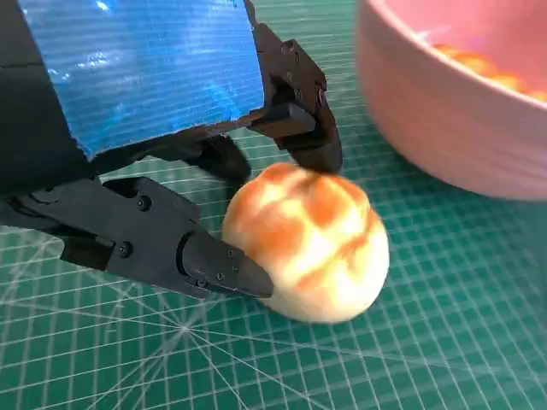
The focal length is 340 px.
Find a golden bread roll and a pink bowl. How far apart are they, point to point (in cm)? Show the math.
Golden bread roll: pixel (308, 225), depth: about 14.2 cm
Pink bowl: pixel (473, 132), depth: about 15.2 cm
Offset across the image: about 8.8 cm
Depth offset = 15.2 - 14.2 = 1.0 cm
Straight-line distance = sqrt(offset across the image^2 + depth offset^2) = sqrt(8.8^2 + 1.0^2) = 8.9 cm
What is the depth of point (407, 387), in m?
0.156
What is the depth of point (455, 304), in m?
0.180
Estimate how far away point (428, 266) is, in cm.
19.1
